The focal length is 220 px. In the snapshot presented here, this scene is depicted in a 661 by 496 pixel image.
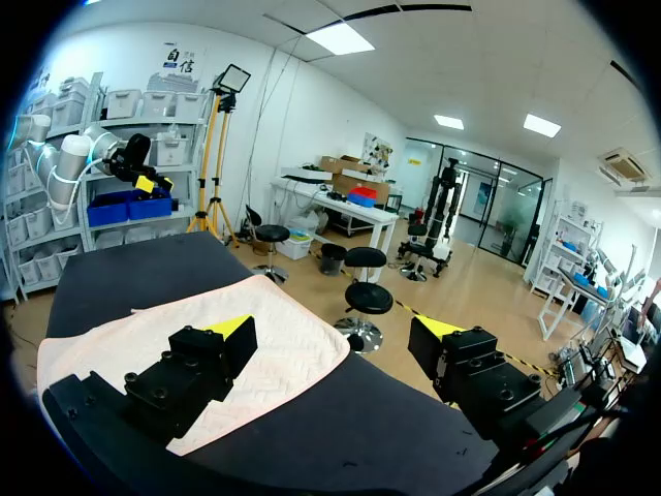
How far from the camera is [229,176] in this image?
214.5cm

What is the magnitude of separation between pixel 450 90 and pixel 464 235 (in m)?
3.159

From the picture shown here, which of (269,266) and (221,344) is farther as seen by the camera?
(269,266)

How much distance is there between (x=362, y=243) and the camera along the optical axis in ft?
9.856

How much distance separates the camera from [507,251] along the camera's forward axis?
3.596m

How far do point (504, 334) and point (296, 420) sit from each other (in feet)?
7.187

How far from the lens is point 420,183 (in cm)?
469.3

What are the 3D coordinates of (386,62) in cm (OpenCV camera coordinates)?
(63.0, -225.3, 191.1)

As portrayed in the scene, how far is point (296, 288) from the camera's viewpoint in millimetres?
1811

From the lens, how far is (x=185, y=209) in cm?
153.2

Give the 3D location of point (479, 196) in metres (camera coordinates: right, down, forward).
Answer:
(3.156, -1.075, 3.924)

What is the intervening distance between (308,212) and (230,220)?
1.071 meters

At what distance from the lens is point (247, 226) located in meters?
2.475

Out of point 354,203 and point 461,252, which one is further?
point 461,252

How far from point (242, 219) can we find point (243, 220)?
2.2cm

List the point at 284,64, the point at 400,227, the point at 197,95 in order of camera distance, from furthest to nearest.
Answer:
the point at 400,227, the point at 284,64, the point at 197,95

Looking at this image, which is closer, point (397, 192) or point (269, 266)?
point (269, 266)

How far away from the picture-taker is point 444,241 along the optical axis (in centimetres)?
273.1

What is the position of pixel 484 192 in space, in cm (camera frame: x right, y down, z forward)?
(324.4, -115.7, 381.9)

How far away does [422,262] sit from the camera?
2.806 metres

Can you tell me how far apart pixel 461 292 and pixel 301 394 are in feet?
8.051

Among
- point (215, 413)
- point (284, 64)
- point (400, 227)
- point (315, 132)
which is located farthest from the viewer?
point (400, 227)

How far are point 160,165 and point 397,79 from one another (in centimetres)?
303.9
